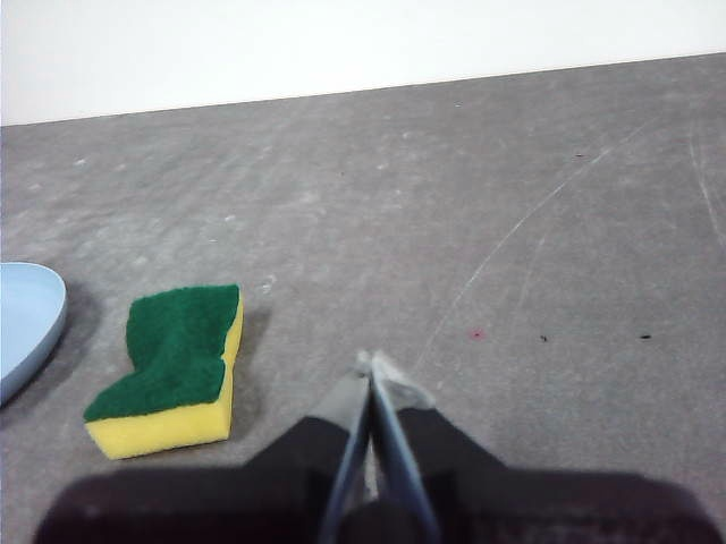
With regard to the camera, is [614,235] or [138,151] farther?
[138,151]

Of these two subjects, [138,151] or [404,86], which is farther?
[404,86]

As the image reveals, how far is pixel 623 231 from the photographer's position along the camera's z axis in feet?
1.20

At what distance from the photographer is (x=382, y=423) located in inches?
4.08

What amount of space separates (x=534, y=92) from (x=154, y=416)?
57.7 centimetres

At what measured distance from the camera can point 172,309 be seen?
0.996ft

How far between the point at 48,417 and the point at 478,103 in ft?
1.79

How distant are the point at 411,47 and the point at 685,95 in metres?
0.34

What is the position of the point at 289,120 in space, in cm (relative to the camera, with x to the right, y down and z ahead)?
(-11.0, -20.1, 68.7)

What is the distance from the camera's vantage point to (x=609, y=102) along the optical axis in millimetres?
570

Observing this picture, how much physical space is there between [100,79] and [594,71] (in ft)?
2.39

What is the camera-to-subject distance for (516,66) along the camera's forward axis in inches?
27.68

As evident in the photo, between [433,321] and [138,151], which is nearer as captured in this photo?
[433,321]

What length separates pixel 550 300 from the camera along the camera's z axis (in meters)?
0.32

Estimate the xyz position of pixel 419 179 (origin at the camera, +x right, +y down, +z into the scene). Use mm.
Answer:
(44, -86, 481)

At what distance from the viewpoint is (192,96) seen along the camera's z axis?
0.80 meters

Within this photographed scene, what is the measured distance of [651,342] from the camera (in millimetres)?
277

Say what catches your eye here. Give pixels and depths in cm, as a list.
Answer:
- sponge (174,365): 26.2 cm
